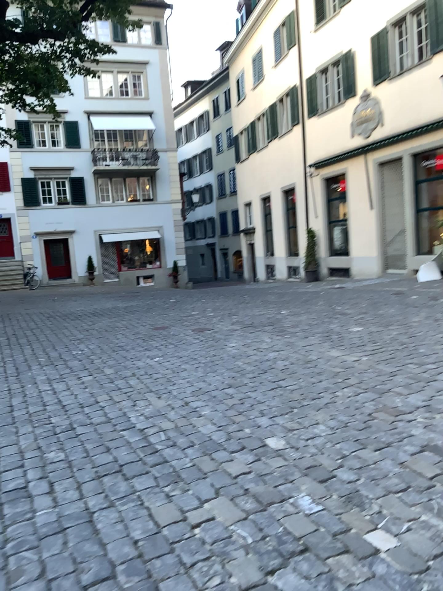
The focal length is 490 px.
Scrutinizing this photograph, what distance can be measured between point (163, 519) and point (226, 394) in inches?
70.1

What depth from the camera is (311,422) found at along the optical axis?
11.0 ft

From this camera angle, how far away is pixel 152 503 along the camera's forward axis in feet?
8.00

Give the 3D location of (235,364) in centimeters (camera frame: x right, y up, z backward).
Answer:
(15, -77, -497)

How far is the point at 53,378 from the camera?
15.5 ft

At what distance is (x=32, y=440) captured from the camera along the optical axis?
10.8 feet

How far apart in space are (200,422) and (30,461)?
1127 mm

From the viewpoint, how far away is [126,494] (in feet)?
8.32

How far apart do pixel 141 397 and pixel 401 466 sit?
2179 millimetres

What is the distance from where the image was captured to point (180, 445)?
3088mm

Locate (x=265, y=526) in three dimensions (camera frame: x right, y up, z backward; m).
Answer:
(0.20, -1.06, -2.19)

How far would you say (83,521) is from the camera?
91.3 inches

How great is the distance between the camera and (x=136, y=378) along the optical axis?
463 cm

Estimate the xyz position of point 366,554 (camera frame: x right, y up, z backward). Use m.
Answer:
(0.58, -1.06, -1.96)

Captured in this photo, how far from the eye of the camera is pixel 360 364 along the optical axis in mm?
4664

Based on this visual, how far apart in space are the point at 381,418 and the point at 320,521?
1322mm

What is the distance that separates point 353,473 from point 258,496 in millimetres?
544
